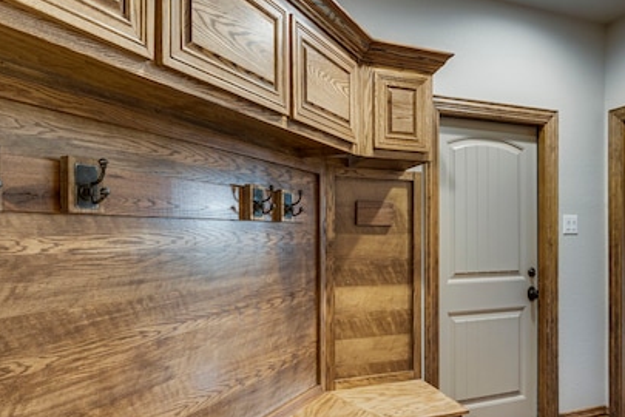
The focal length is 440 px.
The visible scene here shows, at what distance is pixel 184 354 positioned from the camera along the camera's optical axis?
1.39 metres

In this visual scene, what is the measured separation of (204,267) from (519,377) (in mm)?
2074

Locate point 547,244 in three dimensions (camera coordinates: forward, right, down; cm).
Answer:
(247, 142, 22)

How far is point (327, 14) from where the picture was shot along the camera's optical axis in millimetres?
1614

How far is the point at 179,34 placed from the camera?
1086 mm

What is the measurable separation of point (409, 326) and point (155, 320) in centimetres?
135

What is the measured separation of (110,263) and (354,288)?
4.02 ft

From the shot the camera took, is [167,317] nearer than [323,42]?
Yes

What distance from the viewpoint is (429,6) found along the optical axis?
2.41 metres

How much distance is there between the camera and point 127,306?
124cm

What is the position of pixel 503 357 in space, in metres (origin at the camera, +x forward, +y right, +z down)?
(2.48, 1.15, 0.90)

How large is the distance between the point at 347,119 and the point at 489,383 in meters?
1.79

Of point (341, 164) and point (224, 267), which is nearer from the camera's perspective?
point (224, 267)

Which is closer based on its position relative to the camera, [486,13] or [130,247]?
[130,247]

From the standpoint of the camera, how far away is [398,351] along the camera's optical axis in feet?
7.25

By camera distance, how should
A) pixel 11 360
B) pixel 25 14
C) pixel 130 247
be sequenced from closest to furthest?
pixel 25 14
pixel 11 360
pixel 130 247

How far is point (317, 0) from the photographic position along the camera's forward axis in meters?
1.54

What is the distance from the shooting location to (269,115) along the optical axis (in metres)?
1.39

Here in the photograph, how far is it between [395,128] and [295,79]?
633 millimetres

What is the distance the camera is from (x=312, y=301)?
6.57 ft

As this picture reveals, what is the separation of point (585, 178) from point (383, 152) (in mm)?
1529

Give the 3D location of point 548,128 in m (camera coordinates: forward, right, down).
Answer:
(2.51, 1.43, -0.48)

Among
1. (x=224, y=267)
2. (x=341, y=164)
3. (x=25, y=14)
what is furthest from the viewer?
(x=341, y=164)
